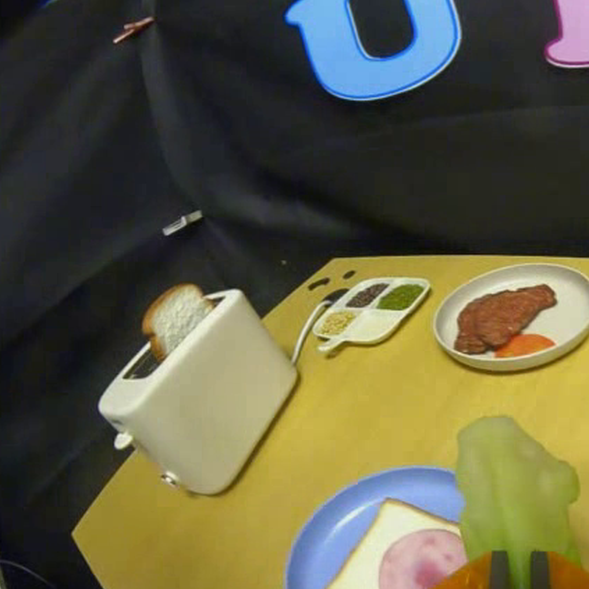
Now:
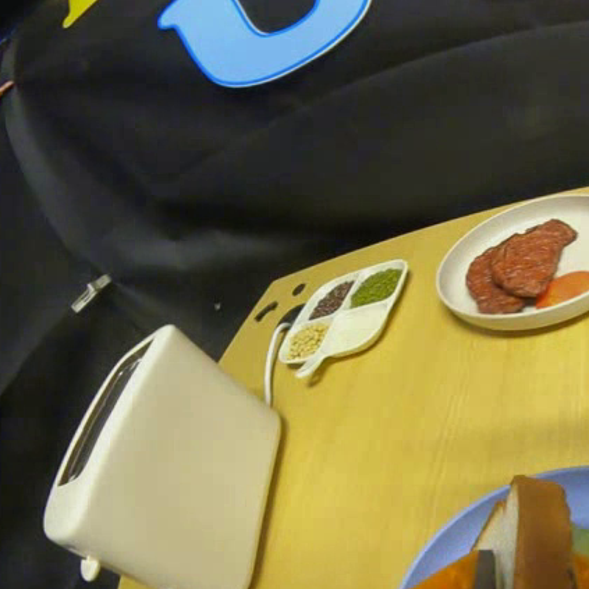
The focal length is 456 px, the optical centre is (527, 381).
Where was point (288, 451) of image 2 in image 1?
[293, 401]
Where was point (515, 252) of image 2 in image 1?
[499, 306]
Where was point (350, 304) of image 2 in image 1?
[377, 304]
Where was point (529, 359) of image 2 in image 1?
[471, 391]
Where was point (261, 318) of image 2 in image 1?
[312, 288]
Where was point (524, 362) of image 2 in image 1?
[467, 392]
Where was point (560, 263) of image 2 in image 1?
[530, 323]
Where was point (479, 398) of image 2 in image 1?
[426, 408]
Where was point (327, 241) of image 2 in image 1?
[384, 237]
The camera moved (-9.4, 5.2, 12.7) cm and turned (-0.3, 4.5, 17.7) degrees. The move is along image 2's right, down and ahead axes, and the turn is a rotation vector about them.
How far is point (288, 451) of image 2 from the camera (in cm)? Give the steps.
Match in image 1: (293, 401)
Lens distortion: too large to triangulate
Estimated depth: about 36.9 cm
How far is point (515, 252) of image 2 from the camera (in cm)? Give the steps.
Match in image 1: (499, 306)
Lens distortion: too large to triangulate
Estimated depth: about 41.2 cm
